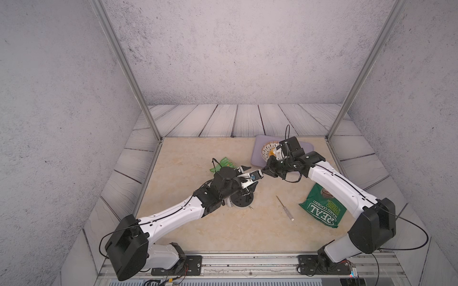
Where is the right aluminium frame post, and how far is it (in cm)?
(399, 4), 70.6 cm
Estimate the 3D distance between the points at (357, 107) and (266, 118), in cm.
49.8
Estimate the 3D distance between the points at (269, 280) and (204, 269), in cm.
26.4
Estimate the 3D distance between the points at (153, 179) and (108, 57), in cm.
63.3
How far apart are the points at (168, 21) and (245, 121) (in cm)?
64.6
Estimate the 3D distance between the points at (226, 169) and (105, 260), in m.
0.680
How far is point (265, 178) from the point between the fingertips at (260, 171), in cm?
4.6
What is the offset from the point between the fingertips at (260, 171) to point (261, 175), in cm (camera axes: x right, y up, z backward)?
-2.4, 0.4, 16.8
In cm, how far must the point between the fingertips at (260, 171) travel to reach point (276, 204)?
23.0
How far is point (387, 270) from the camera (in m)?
0.729
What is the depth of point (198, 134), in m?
1.261
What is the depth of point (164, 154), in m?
1.159
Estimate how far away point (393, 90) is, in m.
0.768
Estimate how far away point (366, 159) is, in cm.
92.9
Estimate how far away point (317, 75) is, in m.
0.950
